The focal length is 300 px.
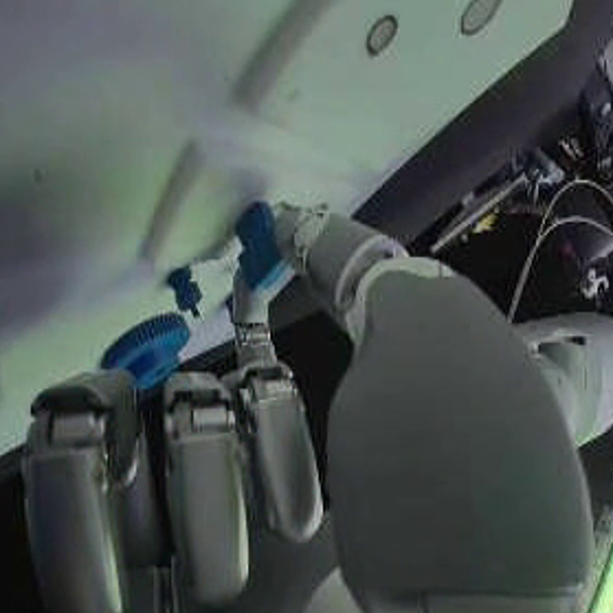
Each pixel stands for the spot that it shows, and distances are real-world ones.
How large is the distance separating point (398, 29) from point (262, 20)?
4.7 cm

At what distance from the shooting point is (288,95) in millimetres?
85

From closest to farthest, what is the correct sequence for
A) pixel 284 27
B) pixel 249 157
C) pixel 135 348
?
pixel 284 27 < pixel 249 157 < pixel 135 348

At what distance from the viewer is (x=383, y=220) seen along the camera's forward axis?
31.7 centimetres

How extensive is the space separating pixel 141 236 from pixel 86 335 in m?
0.062

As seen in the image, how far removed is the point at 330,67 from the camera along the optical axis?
8.4 centimetres

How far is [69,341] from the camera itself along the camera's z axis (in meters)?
0.119

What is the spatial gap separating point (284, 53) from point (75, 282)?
9.7cm

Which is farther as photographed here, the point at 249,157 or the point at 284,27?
the point at 249,157

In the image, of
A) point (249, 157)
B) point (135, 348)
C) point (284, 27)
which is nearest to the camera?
point (284, 27)

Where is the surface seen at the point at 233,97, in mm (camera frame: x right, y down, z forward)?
(-22, -51, 82)

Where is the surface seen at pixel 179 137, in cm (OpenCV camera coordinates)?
(-3.9, -4.2, 8.1)

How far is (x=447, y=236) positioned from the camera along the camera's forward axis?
57.91 inches

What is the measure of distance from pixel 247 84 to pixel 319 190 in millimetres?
84

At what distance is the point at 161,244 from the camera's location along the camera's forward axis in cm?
10.9

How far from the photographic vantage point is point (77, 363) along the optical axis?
0.140 meters

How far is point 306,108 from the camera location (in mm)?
95

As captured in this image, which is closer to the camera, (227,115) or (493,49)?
(227,115)

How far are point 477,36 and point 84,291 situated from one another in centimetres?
19.0

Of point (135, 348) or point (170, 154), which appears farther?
point (135, 348)

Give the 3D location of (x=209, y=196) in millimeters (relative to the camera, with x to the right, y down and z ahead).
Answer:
(-37, -34, 107)

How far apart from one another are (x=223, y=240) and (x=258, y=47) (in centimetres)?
8.3

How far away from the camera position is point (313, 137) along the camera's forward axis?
11.4cm
